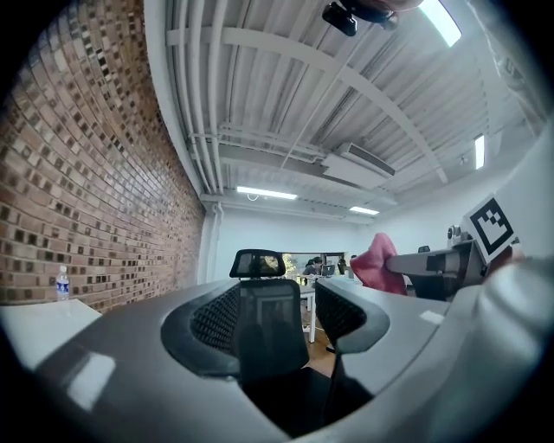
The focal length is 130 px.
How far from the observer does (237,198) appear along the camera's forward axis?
9.632 ft

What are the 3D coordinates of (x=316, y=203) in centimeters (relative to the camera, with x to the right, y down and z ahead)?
(118.4, -38.0, 383.6)

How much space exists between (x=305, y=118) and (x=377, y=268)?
195.6cm

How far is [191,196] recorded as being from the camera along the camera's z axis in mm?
2145

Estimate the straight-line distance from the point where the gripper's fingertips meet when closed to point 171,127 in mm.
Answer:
1798

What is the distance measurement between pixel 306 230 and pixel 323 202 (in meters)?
1.025

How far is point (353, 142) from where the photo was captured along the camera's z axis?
1.783 metres

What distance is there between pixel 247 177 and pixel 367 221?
14.240 ft

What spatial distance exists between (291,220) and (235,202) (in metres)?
1.753

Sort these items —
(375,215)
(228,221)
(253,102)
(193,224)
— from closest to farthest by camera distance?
(253,102), (193,224), (228,221), (375,215)

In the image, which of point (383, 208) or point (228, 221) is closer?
point (228, 221)

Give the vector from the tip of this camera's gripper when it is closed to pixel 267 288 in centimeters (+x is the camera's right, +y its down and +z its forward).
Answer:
(-6.7, 36.6, 58.6)

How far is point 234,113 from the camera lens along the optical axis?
1425mm

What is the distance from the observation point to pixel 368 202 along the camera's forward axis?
3.595 meters

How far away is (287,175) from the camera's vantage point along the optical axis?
8.954 feet

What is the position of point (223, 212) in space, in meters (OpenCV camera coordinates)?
(-1.397, -0.102, 3.262)

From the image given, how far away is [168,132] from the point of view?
1.010 m

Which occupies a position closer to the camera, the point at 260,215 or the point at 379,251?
the point at 379,251

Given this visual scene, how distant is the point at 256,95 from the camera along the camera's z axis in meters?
1.211

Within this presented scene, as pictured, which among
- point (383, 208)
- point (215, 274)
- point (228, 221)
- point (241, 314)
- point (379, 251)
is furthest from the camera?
point (383, 208)

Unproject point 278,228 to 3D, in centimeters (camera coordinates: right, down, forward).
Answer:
(3.1, 35.9, 368.9)

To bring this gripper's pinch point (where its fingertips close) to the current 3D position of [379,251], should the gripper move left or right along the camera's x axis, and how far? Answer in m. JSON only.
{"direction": "right", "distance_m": 0.151}

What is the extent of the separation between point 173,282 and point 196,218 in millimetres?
1385

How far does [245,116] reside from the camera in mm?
1479

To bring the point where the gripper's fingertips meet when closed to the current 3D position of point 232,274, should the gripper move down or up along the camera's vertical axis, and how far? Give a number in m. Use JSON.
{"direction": "down", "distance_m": 0.264}

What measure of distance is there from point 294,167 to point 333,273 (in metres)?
2.233

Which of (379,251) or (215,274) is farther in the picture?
(215,274)
